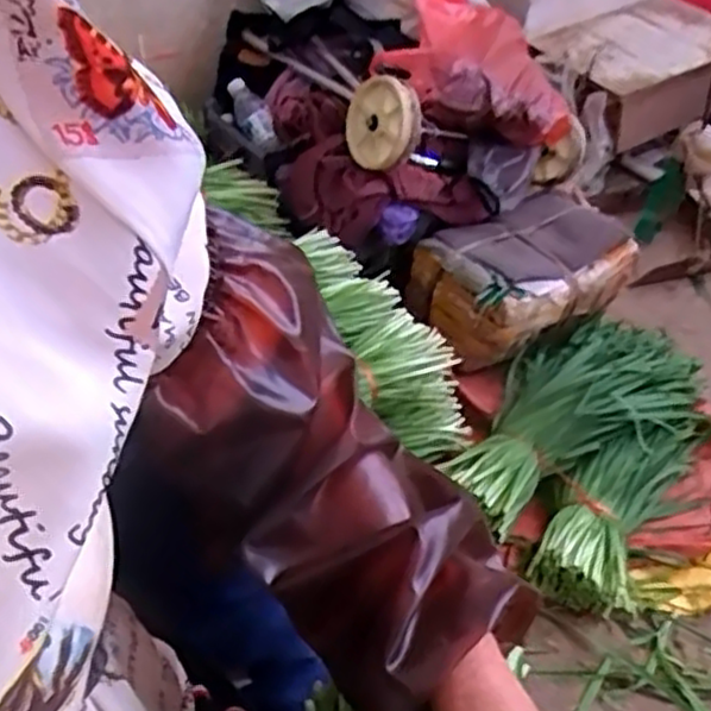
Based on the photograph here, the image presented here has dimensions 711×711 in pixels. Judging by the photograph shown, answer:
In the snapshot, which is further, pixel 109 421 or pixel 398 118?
pixel 398 118

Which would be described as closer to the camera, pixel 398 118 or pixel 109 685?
pixel 109 685

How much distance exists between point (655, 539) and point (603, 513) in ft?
0.403

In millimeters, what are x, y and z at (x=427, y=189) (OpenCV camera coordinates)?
(112, -258, 1296)

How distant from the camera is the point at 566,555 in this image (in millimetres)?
1036

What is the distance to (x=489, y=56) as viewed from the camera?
1400mm

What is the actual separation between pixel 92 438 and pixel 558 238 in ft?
4.122

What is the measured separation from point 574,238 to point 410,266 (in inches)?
10.88

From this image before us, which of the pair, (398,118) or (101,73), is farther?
(398,118)

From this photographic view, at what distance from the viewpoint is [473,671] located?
33.8 centimetres

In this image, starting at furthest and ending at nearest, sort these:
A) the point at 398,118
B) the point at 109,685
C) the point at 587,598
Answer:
the point at 398,118, the point at 587,598, the point at 109,685

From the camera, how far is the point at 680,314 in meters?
1.615

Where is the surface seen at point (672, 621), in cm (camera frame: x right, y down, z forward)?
(40.4, 33.9, 106.2)

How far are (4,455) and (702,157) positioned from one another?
5.229 ft

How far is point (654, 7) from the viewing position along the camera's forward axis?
6.280ft

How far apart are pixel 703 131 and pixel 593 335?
48.4 centimetres

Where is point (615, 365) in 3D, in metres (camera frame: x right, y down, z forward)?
(0.394, 0.015, 1.264)

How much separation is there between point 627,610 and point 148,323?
3.222ft

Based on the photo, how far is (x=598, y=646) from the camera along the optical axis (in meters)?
1.026

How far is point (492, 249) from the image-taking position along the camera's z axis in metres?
1.389

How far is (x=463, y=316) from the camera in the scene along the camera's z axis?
51.89 inches

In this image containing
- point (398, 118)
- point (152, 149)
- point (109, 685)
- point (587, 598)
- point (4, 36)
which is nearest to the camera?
point (4, 36)

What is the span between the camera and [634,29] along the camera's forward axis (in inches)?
74.26
